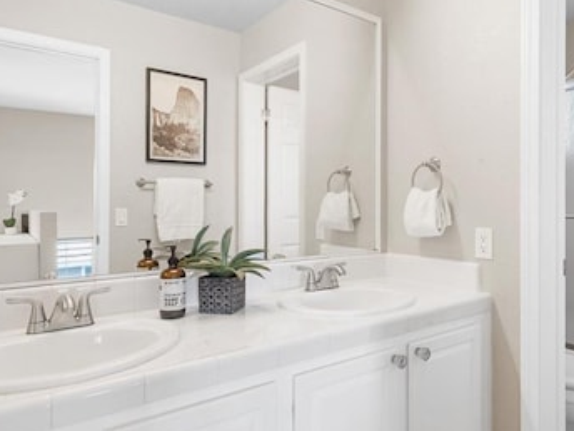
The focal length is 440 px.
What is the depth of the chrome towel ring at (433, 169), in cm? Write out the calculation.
Edge pixels: (438, 158), (438, 189)
Physical span ≈ 12.5 cm
Span in pixels = 189 − 158 = 31 px
Distance = focal length × physical span ÷ span in pixels = 440 × 12.5 ÷ 31 = 177.4 cm
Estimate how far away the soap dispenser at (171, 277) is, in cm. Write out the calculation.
Edge pixels: (172, 245), (172, 319)
Physical span ≈ 21.0 cm
Span in pixels = 319 − 245 = 74 px
Distance = focal length × physical span ÷ span in pixels = 440 × 21.0 ÷ 74 = 124.9 cm
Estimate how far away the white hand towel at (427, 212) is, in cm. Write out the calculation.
Edge pixels: (419, 187), (419, 238)
Physical span ≈ 19.8 cm
Span in pixels = 238 − 187 = 51 px
Distance = focal length × physical span ÷ span in pixels = 440 × 19.8 ÷ 51 = 170.8 cm
